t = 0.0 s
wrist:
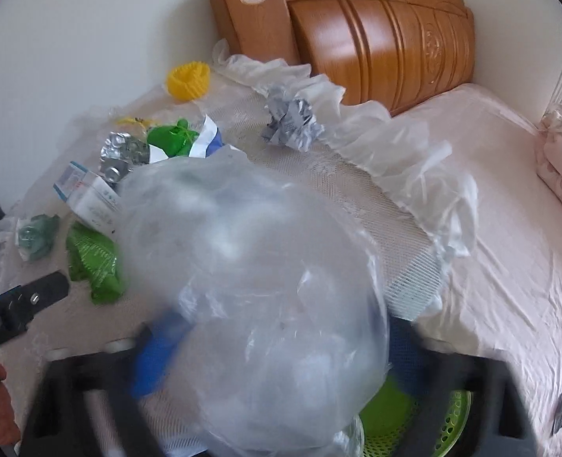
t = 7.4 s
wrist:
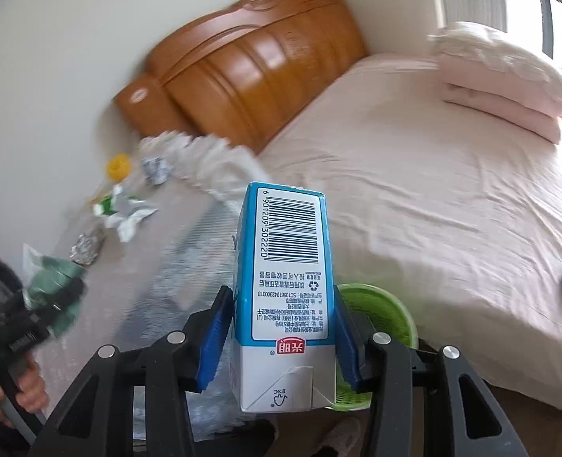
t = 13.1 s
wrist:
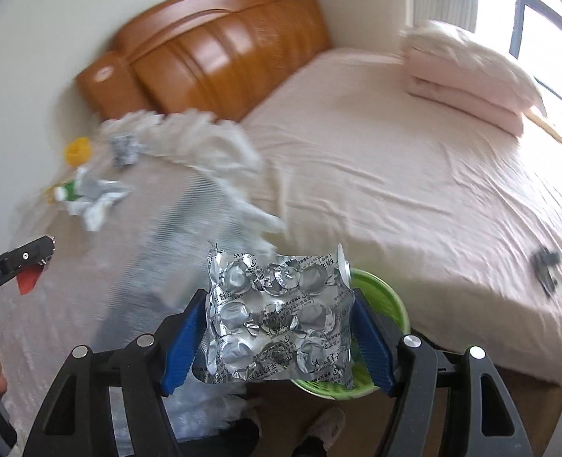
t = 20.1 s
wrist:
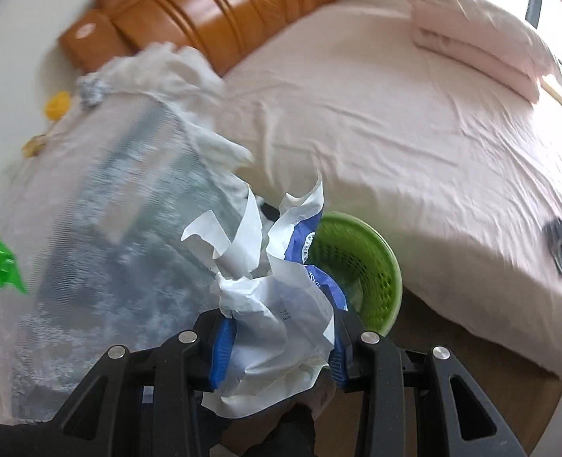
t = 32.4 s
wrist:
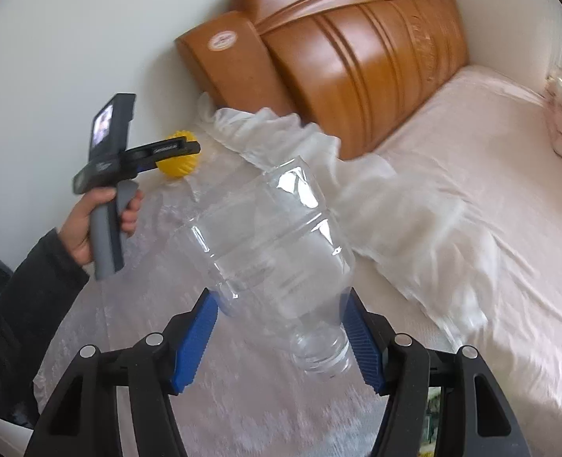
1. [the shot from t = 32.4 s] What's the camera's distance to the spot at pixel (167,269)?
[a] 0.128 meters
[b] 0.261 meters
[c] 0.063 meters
b
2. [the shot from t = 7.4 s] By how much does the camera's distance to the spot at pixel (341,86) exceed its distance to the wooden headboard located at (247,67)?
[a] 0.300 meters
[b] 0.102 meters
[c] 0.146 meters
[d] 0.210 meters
a
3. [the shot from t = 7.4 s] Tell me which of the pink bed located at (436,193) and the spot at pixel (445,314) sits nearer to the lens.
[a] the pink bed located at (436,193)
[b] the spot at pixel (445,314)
b
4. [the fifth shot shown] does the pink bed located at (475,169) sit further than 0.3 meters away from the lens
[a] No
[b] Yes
b
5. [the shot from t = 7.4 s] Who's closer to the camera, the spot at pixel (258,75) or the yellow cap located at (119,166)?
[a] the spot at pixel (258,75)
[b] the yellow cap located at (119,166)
b
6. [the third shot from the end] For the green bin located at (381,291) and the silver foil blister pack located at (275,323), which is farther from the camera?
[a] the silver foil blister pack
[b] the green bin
b
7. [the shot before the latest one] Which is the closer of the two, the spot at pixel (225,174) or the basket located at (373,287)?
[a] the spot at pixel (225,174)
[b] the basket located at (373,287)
a
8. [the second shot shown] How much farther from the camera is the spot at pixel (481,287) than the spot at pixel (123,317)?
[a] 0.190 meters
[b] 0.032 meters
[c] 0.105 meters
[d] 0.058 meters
c
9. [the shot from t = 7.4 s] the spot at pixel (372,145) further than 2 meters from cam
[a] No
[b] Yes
a
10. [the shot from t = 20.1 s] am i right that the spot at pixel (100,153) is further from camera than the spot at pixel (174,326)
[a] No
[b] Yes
a
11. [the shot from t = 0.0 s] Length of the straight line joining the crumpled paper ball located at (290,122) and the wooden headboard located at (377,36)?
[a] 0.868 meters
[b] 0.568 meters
b
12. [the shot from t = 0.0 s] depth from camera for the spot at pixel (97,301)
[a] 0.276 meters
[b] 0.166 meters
b
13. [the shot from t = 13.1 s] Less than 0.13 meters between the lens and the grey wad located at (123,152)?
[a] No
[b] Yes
a
